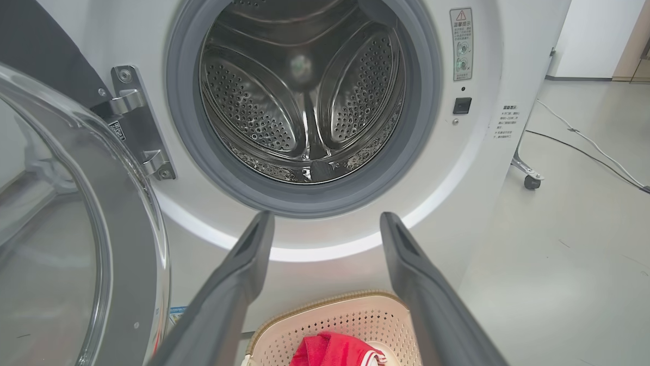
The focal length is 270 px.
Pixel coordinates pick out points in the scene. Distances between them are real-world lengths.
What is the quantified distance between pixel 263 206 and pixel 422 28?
29.1 cm

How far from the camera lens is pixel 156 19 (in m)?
0.245

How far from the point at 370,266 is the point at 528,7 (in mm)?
394

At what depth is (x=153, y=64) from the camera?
0.267 m

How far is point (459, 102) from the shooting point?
0.318m

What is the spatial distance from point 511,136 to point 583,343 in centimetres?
48.4

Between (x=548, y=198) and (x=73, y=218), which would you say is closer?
(x=73, y=218)

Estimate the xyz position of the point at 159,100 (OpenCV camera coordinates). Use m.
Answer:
(-0.180, -0.089, 0.287)

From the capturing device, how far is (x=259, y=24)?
0.545 meters

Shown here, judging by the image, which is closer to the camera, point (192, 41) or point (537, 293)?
point (192, 41)

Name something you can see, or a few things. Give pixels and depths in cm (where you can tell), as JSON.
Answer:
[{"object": "door", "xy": [65, 240], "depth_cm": 19.5}, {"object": "cable", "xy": [616, 163]}]

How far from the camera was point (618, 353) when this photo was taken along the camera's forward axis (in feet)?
1.523

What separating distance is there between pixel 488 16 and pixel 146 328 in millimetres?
478

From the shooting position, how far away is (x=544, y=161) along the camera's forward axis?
112.3 cm

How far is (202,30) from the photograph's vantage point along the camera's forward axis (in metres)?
0.254

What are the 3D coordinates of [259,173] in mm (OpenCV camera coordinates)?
(-97, -14, 399)

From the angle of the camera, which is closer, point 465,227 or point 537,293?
point 465,227

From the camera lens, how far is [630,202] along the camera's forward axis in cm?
86.2
